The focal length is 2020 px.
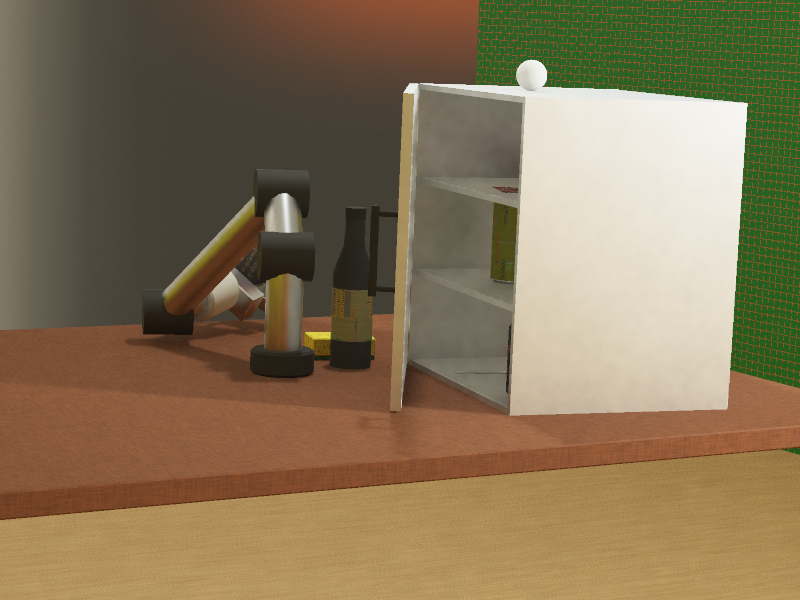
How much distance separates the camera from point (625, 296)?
264.2cm

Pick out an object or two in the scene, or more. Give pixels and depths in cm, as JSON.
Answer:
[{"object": "ball", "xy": [531, 75], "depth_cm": 277.9}]

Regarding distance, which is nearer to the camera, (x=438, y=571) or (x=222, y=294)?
(x=222, y=294)

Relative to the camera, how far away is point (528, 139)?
2564mm

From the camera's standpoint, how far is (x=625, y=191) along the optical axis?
2.620 meters

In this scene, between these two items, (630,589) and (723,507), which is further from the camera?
(723,507)

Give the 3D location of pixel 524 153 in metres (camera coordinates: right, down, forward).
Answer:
(0.158, -0.186, 2.565)

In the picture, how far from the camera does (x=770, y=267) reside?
7.003 meters

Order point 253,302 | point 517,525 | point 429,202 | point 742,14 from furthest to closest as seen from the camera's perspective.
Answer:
point 742,14, point 517,525, point 253,302, point 429,202

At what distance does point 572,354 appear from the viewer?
2628mm

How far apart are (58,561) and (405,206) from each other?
2.901 m

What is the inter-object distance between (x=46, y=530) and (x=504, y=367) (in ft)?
9.372

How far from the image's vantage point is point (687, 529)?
5815 mm

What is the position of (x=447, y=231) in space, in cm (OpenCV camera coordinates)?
(7.0, -10.0, 295.9)

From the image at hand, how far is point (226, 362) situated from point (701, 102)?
78.5cm

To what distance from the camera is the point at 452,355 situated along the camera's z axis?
299.0 cm

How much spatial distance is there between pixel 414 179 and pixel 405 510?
10.172ft

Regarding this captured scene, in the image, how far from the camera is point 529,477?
252.00 inches
